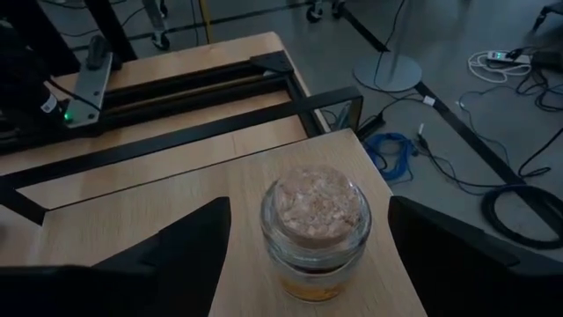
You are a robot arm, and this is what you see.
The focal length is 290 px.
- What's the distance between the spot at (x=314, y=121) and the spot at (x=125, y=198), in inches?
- 10.7 in
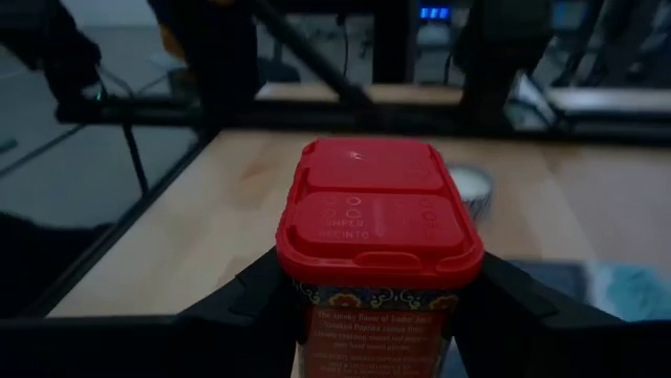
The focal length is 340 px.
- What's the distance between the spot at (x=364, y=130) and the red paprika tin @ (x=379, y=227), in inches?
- 15.6 in
